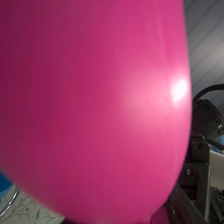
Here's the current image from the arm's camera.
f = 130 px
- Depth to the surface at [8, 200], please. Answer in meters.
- 0.417m
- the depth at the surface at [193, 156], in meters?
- 0.137m
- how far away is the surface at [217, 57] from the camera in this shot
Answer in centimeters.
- 43.8cm
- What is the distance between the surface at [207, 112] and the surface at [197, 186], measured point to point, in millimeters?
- 119mm
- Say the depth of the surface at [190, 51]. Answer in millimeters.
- 453mm
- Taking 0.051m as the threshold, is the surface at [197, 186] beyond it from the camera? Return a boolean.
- True
